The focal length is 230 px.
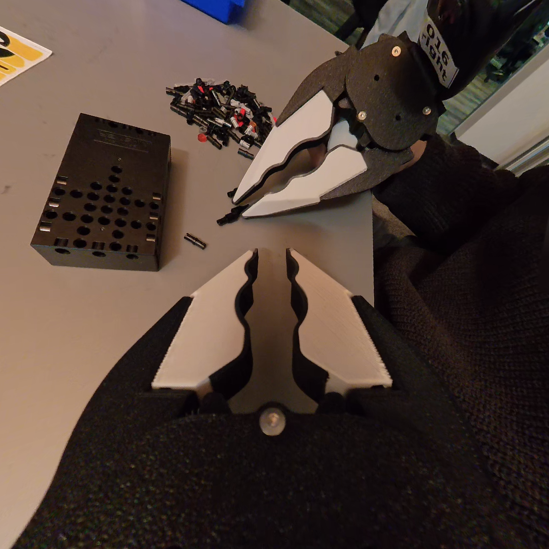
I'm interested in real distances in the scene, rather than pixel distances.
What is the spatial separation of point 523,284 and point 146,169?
281 millimetres

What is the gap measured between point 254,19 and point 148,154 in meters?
0.386

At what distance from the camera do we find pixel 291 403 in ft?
0.501

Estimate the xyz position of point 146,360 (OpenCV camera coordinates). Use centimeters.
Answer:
(-3.9, 2.6, 6.9)

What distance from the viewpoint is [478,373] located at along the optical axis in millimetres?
161

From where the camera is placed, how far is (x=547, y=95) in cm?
181.9

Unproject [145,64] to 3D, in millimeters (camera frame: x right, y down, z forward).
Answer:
(-132, -215, 236)

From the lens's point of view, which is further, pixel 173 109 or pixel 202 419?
pixel 173 109

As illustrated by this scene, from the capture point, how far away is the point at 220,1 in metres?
0.306

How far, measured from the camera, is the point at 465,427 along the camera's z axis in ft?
0.486

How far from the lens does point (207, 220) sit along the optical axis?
187 millimetres

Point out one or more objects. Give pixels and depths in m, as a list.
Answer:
- pin [230,217]: 0.190 m
- blue bin [216,9]: 0.313 m
- yellow sticker sheet [17,56]: 0.186 m

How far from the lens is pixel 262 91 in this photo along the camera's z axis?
29.2 centimetres

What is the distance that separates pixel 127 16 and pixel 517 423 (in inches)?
19.67

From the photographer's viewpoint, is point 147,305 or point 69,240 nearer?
point 69,240

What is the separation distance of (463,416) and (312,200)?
179mm

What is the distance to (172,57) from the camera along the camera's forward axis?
0.255 m

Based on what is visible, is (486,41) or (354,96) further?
(354,96)
